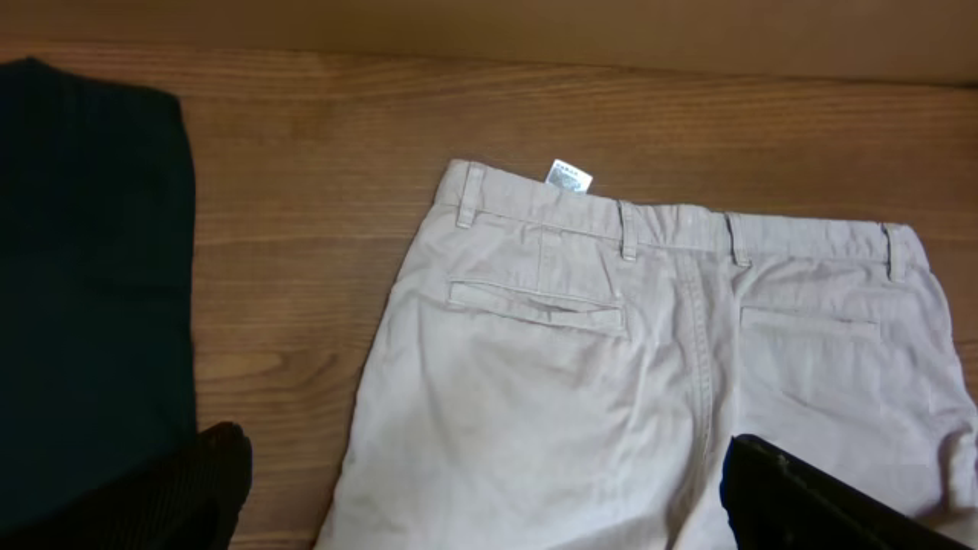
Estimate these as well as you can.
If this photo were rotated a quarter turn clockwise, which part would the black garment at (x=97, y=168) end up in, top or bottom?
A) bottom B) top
B
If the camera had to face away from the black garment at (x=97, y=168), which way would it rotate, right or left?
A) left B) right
B
